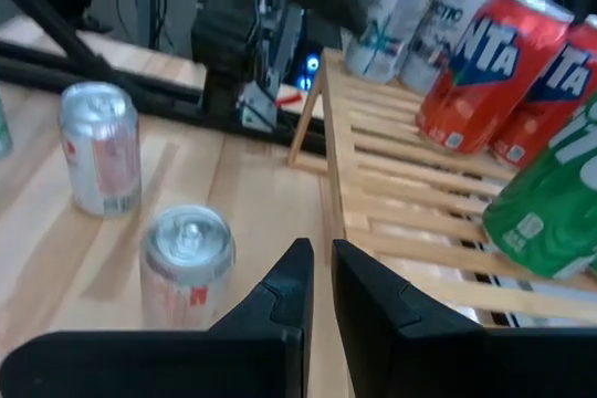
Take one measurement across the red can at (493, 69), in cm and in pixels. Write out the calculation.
Physical span ~ 6.1 cm
Edges: (459, 44), (524, 93)
Span in pixels = sqrt((524 - 459)**2 + (93 - 44)**2) = 81 px
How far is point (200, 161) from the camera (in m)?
0.469
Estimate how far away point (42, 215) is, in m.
0.353
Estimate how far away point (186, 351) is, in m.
0.034
